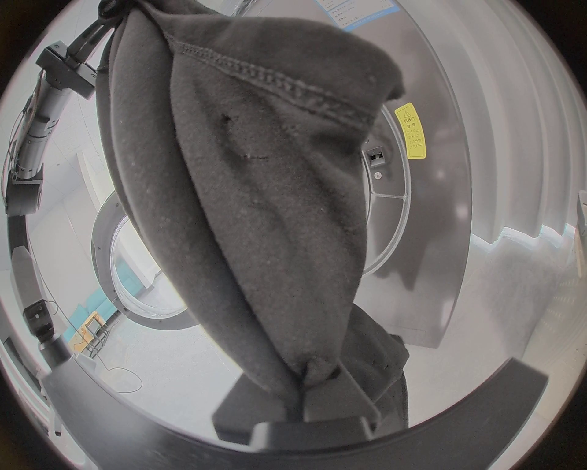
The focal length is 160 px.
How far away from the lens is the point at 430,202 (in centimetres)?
13.9

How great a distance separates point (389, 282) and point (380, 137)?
0.722 feet

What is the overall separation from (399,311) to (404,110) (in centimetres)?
32.8

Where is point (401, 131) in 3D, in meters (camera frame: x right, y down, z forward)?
(0.106, -0.102, 0.121)

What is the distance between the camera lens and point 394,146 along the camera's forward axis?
0.14m

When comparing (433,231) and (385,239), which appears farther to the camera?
(385,239)

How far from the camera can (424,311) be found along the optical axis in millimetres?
220

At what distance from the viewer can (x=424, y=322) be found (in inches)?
9.18

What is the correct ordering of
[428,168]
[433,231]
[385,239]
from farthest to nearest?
[385,239], [433,231], [428,168]

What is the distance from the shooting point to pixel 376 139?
0.477 feet

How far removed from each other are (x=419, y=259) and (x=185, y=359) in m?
0.99

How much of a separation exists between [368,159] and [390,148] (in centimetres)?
2.9

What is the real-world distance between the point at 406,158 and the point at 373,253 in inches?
5.81

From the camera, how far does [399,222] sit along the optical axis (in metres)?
0.18

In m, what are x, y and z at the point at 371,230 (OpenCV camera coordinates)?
(0.112, -0.006, 0.217)

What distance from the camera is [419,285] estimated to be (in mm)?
202

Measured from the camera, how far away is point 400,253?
0.20m

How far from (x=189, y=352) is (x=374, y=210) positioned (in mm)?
976

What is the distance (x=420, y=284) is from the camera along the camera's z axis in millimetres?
200

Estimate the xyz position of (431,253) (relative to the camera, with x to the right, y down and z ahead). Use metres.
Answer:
(0.180, 0.024, 0.166)

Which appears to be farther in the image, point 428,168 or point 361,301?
point 361,301

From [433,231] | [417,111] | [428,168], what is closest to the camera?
[417,111]

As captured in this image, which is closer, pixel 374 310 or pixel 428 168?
pixel 428 168
